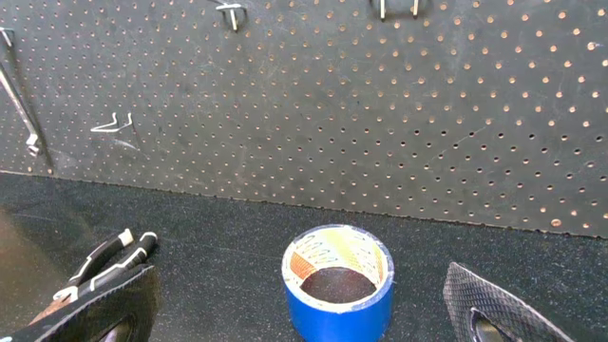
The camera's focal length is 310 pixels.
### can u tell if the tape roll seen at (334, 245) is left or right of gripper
I'm going with right.

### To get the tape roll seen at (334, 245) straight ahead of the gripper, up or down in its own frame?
Move down.

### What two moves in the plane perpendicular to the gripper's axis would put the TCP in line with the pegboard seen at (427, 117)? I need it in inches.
You'd move 4.8 inches right and 1.0 inches down.

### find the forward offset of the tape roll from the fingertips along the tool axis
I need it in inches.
6.0 inches along the approach axis.

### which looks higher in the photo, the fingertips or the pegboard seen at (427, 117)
In the photo, the pegboard seen at (427, 117) appears higher than the fingertips.

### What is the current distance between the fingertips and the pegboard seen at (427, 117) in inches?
Estimated at 10.5 inches.

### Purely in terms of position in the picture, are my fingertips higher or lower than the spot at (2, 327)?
The fingertips are higher in the picture.

